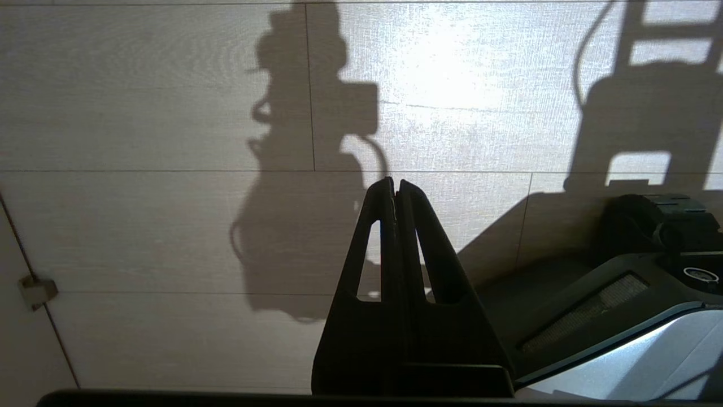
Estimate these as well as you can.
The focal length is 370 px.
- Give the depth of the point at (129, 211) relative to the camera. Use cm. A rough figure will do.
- 52cm
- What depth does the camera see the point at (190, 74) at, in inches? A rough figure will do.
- 18in
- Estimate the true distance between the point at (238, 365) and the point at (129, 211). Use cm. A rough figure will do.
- 31cm
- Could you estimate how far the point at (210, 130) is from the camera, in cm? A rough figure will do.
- 48cm
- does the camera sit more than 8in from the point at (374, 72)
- yes
